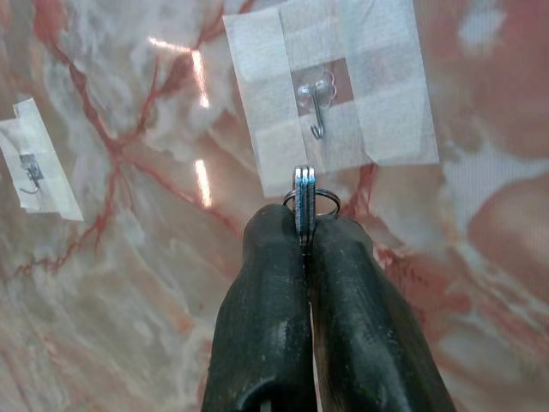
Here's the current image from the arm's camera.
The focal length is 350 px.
Which is nearer to the camera, would you say: the point at (93,126) or the keys at (304,199)? Answer in a sentence. Answer: Measured from the camera, the closer of the point at (93,126) and the keys at (304,199) is the keys at (304,199).
Estimate depth: the point at (462,154). Answer in a sentence. Answer: From where the picture was taken, the point at (462,154) is about 16.8 centimeters away.
Say the depth of the point at (170,265). Answer in a sentence. Answer: The point at (170,265) appears at a camera distance of 28.4 centimeters.
